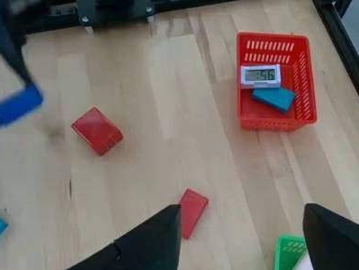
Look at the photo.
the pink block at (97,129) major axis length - 0.063m
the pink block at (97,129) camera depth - 0.432m
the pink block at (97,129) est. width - 0.044m
